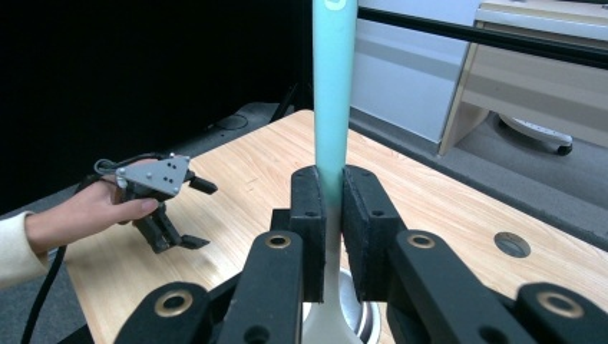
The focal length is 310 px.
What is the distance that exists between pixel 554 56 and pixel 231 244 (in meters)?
1.04

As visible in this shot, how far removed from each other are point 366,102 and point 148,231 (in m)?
1.61

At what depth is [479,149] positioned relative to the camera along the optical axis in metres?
1.70

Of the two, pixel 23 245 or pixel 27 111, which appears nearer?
pixel 23 245

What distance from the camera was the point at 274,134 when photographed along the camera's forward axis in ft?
2.41

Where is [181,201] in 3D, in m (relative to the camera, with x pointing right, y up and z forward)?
(-0.220, -0.054, 0.562)

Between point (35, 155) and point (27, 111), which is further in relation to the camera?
point (35, 155)

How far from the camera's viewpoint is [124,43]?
1.32 m

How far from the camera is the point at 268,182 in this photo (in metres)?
0.60

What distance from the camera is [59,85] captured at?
1.23 meters

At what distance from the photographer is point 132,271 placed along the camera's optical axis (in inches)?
17.53

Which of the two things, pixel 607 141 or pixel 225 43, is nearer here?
pixel 607 141

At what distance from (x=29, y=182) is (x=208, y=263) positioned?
133.2cm

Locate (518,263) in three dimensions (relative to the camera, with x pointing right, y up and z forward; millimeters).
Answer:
(312, -133, 449)

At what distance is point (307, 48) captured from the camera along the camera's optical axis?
163.3cm

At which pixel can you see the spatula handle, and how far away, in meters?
[333,86], 0.086 meters

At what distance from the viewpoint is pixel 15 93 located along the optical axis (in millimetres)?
1151

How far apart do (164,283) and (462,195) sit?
1.679ft
